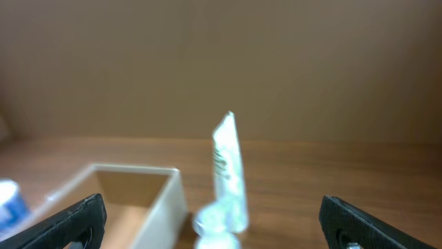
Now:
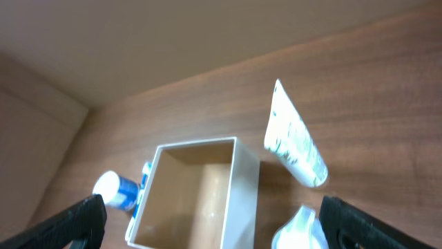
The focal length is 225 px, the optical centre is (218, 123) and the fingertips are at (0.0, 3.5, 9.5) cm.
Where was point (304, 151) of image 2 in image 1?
[237, 176]
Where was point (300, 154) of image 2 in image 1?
[233, 175]
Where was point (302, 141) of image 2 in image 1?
[237, 166]
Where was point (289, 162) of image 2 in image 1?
[223, 176]
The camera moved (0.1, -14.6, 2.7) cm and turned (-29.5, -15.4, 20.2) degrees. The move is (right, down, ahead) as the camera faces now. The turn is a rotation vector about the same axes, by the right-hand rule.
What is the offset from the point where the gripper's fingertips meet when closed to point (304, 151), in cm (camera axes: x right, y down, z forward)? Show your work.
Match in image 1: (237, 176)
Lens distortion: small
Corrected for the turn = (237, 176) rotated by (29.5, 15.4, -20.2) degrees = (300, 36)
Parallax in y = 36 - 151 = -115 px
Pixels from centre = 36 - 123 = -87 px
Depth = (focal length · move down - pixels from centre · move ahead) / parallax = (225 · (-14.6) - (-87) · 2.7) / (-115) = (-3285 - (-234.9)) / (-115) = -3050.1 / (-115) = 26.5 cm
Right of the camera = (x - centre x) · depth / focal length = (304 - 218) · 26.5 / 225 = 10.1 cm
Down from the camera = (y - centre y) · depth / focal length = (151 - 123) · 26.5 / 225 = 3.3 cm
Offset = (right, down, depth) - fingertips = (10.1, 3.3, 26.5) - (0.0, 3.5, 9.5) = (10.1, -0.2, 17.0) cm
Is that point where the fingertips would close? no
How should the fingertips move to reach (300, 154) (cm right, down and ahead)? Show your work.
Match in image 1: (233, 175)
Lens distortion: small
Corrected for the turn = (233, 175) rotated by (29.5, 15.4, -20.2) degrees = (295, 37)
Parallax in y = 37 - 154 = -117 px
Pixels from centre = 37 - 123 = -86 px
Depth = (focal length · move down - pixels from centre · move ahead) / parallax = (225 · (-14.6) - (-86) · 2.7) / (-117) = (-3285 - (-232.2)) / (-117) = -3052.8 / (-117) = 26.1 cm
Right of the camera = (x - centre x) · depth / focal length = (300 - 218) · 26.1 / 225 = 9.5 cm
Down from the camera = (y - centre y) · depth / focal length = (154 - 123) · 26.1 / 225 = 3.6 cm
Offset = (right, down, depth) - fingertips = (9.5, 3.6, 26.1) - (0.0, 3.5, 9.5) = (9.5, 0.1, 16.6) cm
Is that point where the fingertips would close? no
